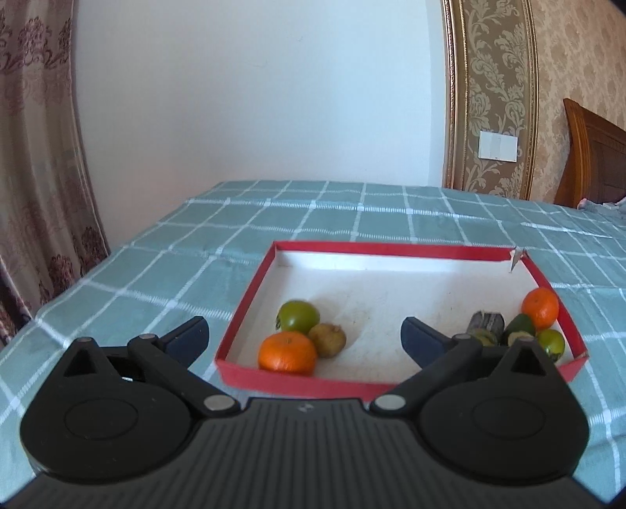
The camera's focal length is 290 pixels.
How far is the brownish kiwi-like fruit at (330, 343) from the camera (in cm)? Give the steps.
Actual size ≈ 2.9 cm
Edge pixels: (320, 323), (337, 355)
Size in pixels = √((337 - 320)² + (355 - 323)²) = 36 px
Depth = focal length × actual size / size in pixels = 290 × 2.9 / 36 = 23.4 cm
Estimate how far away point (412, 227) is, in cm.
45.7
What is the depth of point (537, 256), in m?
0.352
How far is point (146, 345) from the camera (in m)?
0.085
